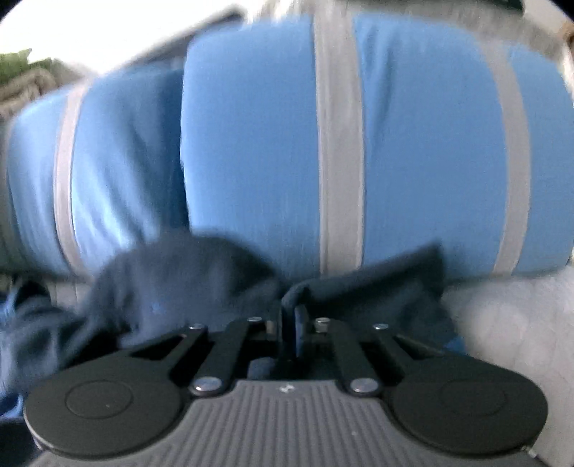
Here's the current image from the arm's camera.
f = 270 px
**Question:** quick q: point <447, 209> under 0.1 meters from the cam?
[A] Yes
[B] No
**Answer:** B

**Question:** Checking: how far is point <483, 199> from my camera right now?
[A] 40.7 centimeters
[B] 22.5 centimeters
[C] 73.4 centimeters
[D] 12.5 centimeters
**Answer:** B

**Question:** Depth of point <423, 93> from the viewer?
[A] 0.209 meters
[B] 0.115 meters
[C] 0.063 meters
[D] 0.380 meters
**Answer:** A

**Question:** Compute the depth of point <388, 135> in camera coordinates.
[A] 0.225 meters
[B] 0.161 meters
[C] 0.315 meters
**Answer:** A

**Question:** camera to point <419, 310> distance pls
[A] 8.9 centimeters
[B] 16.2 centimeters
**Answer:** B

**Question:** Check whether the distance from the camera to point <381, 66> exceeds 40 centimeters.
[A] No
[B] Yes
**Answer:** A

